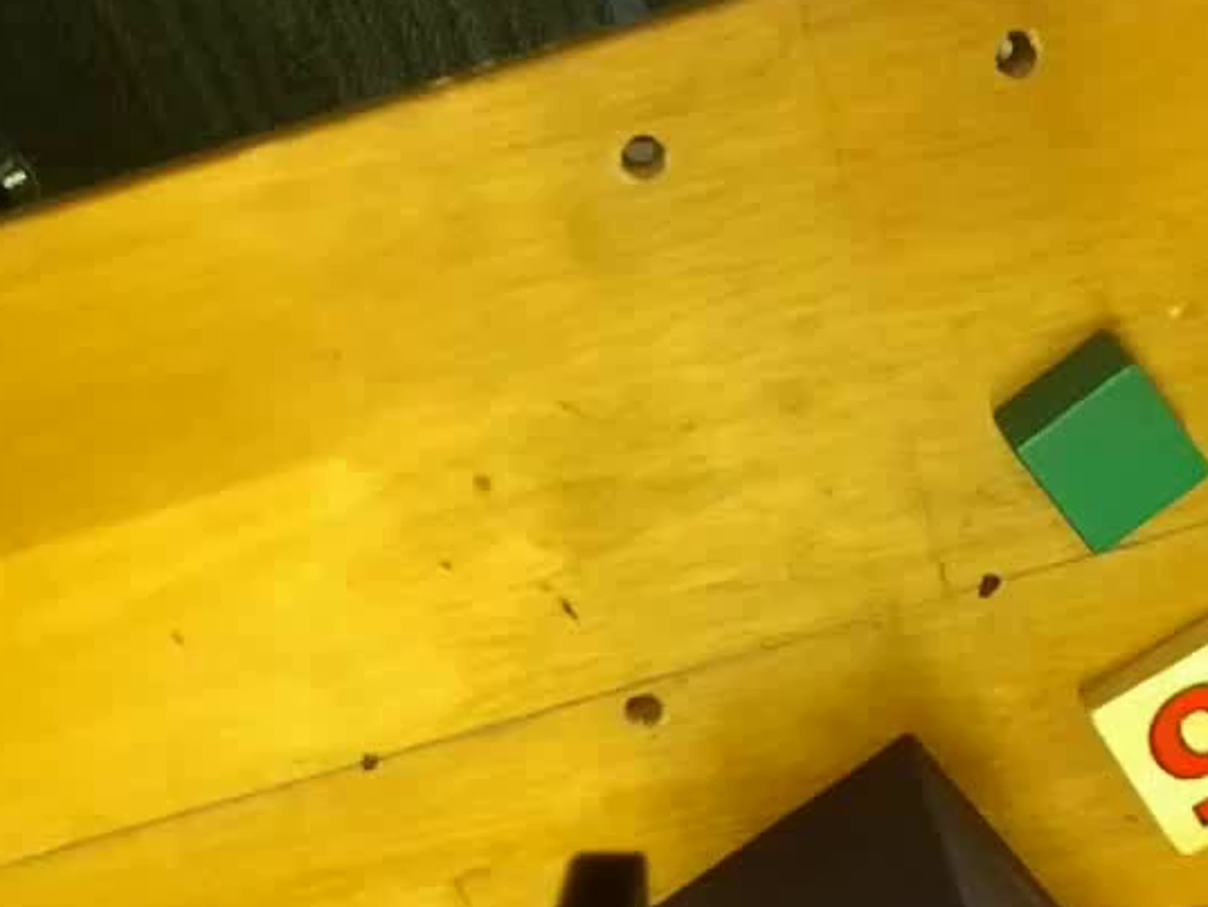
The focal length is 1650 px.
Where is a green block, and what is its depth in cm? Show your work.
Location: (1094, 426)
Edge pixels: (1050, 372), (1155, 515)
Size in pixels = sqrt((1155 - 1050)**2 + (515 - 372)**2) = 177 px
Physical size ~ 3.9 cm
Distance = focal length * physical size / size in pixels = 1650 * 3.9 / 177 = 36.4 cm
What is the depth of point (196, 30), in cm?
113.3
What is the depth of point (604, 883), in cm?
14.7
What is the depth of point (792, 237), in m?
0.354
